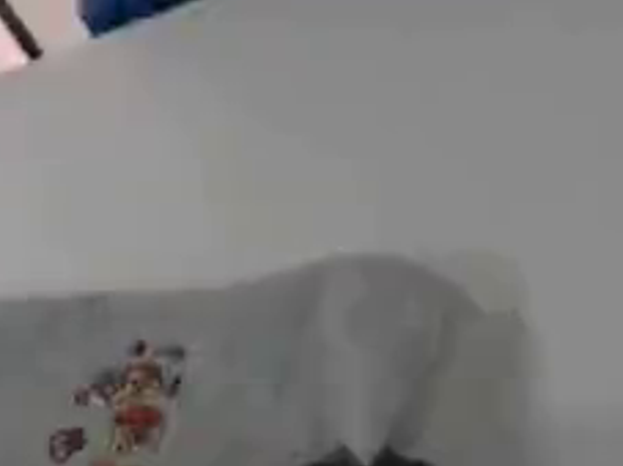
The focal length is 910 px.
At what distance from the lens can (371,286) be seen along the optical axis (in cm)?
27.6

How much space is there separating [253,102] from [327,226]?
0.106 metres

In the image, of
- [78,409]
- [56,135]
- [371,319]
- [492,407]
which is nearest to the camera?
[492,407]

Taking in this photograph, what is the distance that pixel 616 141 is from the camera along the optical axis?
0.965 ft

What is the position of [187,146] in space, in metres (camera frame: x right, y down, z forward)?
(-0.054, -0.037, 0.405)

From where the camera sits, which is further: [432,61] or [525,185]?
[432,61]

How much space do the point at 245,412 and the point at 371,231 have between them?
0.081 metres

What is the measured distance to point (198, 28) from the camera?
48.7cm

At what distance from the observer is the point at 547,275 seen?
0.265 m

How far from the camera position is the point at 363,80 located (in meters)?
0.383

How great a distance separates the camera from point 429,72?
1.205ft

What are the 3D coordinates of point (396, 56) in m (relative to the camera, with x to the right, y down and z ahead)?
(0.036, -0.074, 0.387)

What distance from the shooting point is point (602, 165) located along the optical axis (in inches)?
11.34

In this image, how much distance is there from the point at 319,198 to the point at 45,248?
0.130m

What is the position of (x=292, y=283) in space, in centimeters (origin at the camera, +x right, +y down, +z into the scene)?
(-0.6, 1.7, 29.6)

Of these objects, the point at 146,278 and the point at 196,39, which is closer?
the point at 146,278

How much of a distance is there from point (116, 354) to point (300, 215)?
0.271 feet

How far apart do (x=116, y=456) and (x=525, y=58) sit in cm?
20.7

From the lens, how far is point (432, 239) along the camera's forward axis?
29.6 cm

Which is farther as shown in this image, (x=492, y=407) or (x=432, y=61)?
(x=432, y=61)

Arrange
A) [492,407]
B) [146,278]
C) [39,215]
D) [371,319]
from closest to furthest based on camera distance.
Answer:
1. [492,407]
2. [371,319]
3. [146,278]
4. [39,215]

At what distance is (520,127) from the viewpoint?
1.048 feet

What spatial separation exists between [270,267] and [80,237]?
10.8 cm
